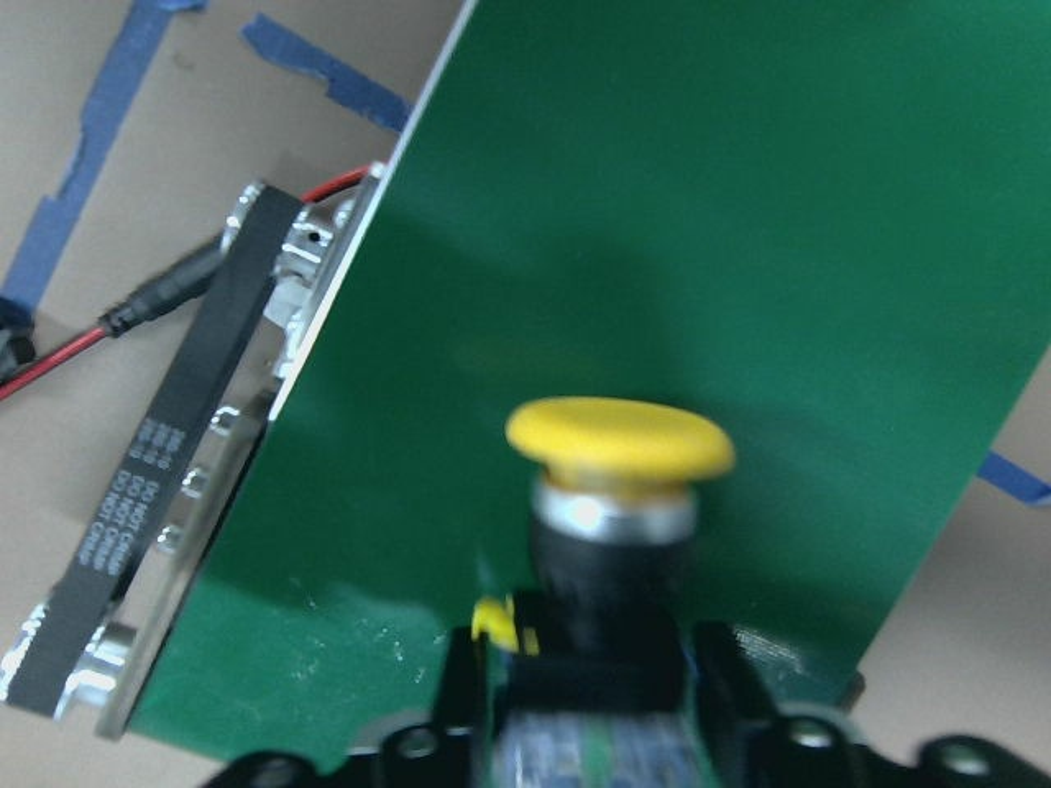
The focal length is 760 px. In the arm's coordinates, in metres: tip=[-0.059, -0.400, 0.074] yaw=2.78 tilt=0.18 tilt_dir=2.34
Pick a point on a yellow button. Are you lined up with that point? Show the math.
Yellow button: pixel (629, 442)
Spot straight below the gripper: (577, 643)
Error right in the image ≈ 0.005 m
Error up in the image ≈ 0.052 m
Image right, in the arm's axes = (cos(yaw), sin(yaw)) = (cos(2.78), sin(2.78)) = (-0.935, 0.354)
Image up, in the arm's axes = (-sin(yaw), cos(yaw)) = (-0.354, -0.935)
Move = error right · image right + error up · image up = 0.005 · (-0.935, 0.354) + 0.052 · (-0.354, -0.935) = (-0.023, -0.047) m
New position = tip + move = (-0.059, -0.400) + (-0.023, -0.047) = (-0.082, -0.447) m
Distance to move = √((-0.023)² + (-0.047)²) = 0.052 m
Lined up (within 0.02 m)? 0.052 ≥ 0.02, so no
